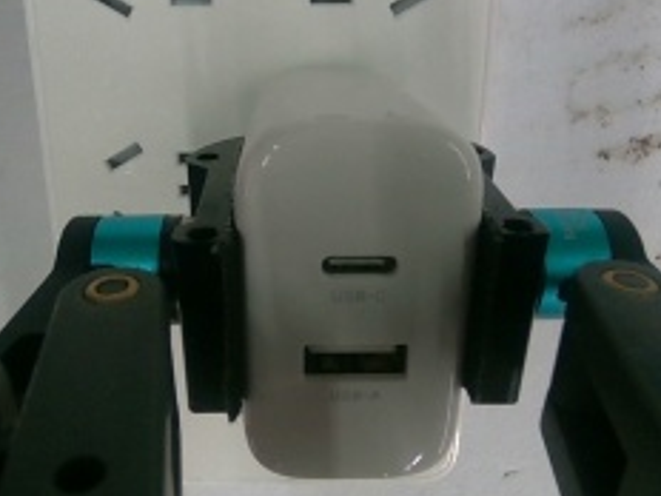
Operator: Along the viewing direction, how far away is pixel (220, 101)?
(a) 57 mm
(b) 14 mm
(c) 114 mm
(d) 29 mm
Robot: (c) 114 mm
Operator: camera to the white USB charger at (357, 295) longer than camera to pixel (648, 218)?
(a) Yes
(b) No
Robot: (b) No
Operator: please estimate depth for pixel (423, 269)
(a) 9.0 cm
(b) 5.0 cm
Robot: (a) 9.0 cm
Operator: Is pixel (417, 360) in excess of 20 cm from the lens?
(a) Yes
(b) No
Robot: (b) No
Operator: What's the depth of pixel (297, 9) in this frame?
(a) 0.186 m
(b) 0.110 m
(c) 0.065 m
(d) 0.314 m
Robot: (b) 0.110 m
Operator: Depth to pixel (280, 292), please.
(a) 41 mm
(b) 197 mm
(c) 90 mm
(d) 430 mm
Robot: (c) 90 mm
